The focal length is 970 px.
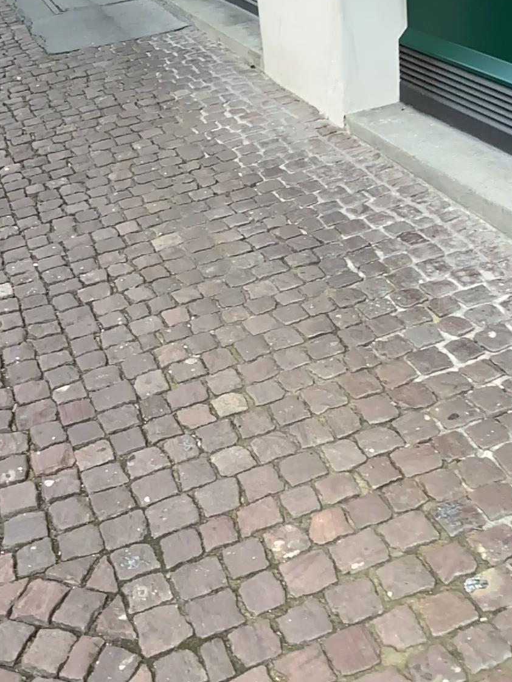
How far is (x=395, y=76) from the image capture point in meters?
4.13

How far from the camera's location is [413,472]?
2238 mm

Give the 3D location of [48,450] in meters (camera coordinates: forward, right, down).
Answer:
(2.52, -0.53, 0.28)

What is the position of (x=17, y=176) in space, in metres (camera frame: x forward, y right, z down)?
(4.18, -1.03, -0.71)

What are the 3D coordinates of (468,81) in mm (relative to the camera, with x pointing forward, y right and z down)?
(3608, 800, -979)

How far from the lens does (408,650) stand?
5.99 feet

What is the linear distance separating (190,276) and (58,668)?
1557mm

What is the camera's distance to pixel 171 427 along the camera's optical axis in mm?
2530

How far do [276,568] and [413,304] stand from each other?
3.55 feet

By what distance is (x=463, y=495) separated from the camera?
2151 mm

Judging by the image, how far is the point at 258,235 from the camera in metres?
3.40

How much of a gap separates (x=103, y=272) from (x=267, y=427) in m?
1.11

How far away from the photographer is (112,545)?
219cm

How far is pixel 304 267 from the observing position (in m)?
3.16

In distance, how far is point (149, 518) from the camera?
2251mm

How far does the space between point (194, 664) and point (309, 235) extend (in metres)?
1.79
